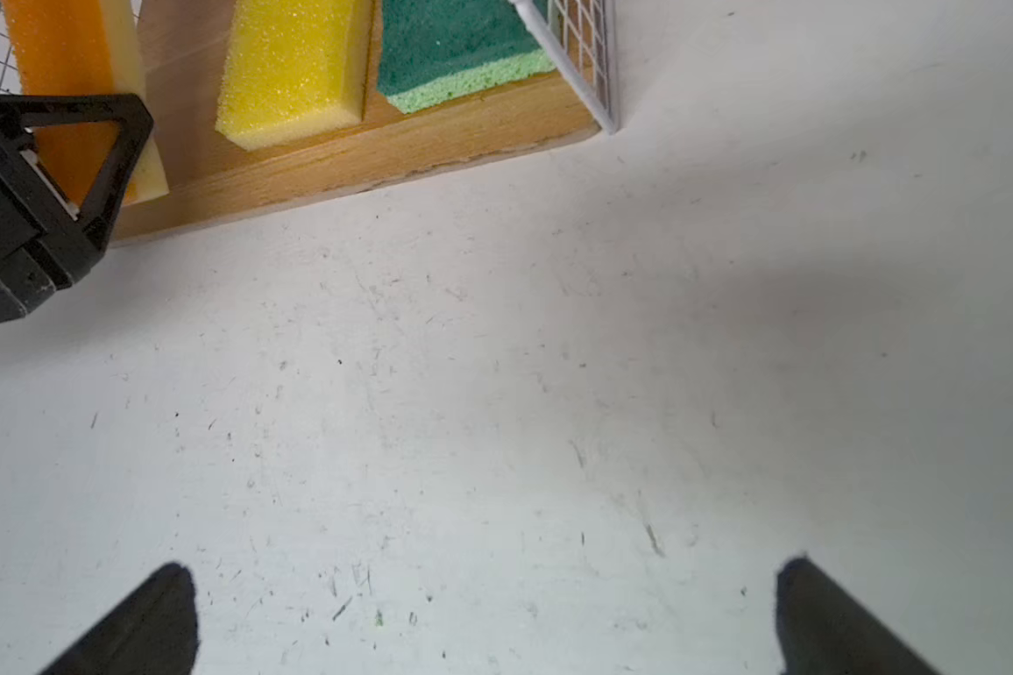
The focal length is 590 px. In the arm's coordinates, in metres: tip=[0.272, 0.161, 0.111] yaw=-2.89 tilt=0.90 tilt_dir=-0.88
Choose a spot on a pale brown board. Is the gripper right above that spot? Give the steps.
Pale brown board: at (228, 182)
Going straight down, the gripper lands at: (637, 529)
Offset right in the image ≈ -0.182 m
Offset up in the image ≈ 0.140 m
Image right, in the arm's axes = (cos(yaw), sin(yaw)) = (cos(-2.89), sin(-2.89)) = (-0.969, -0.249)
Image up, in the arm's axes = (-sin(yaw), cos(yaw)) = (0.249, -0.969)
Move = offset right × image right + offset up × image up = -0.182 × (-0.969, -0.249) + 0.140 × (0.249, -0.969) = (0.211, -0.090) m
Target = tip + move = (0.272, 0.161) + (0.211, -0.090) = (0.483, 0.071) m
Length of the move = √(0.211² + (-0.090)²) = 0.229 m
Lined up (within 0.02 m)? 0.229 ≥ 0.02, so no
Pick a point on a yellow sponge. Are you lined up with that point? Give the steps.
Yellow sponge: at (292, 91)
Going straight down, the gripper lands at: (637, 529)
Offset right in the image ≈ -0.123 m
Offset up in the image ≈ 0.159 m
Image right, in the arm's axes = (cos(yaw), sin(yaw)) = (cos(-2.89), sin(-2.89)) = (-0.969, -0.249)
Image up, in the arm's axes = (-sin(yaw), cos(yaw)) = (0.249, -0.969)
Move = offset right × image right + offset up × image up = -0.123 × (-0.969, -0.249) + 0.159 × (0.249, -0.969) = (0.159, -0.123) m
Target = tip + move = (0.272, 0.161) + (0.159, -0.123) = (0.431, 0.038) m
Length of the move = √(0.159² + (-0.123)²) = 0.201 m
Lined up (within 0.02 m)? 0.201 ≥ 0.02, so no
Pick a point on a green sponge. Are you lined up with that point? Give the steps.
Green sponge: at (462, 47)
Going straight down, the gripper lands at: (637, 529)
Offset right in the image ≈ -0.039 m
Offset up in the image ≈ 0.148 m
Image right, in the arm's axes = (cos(yaw), sin(yaw)) = (cos(-2.89), sin(-2.89)) = (-0.969, -0.249)
Image up, in the arm's axes = (-sin(yaw), cos(yaw)) = (0.249, -0.969)
Move = offset right × image right + offset up × image up = -0.039 × (-0.969, -0.249) + 0.148 × (0.249, -0.969) = (0.075, -0.134) m
Target = tip + move = (0.272, 0.161) + (0.075, -0.134) = (0.347, 0.027) m
Length of the move = √(0.075² + (-0.134)²) = 0.154 m
Lined up (within 0.02 m)? 0.154 ≥ 0.02, so no
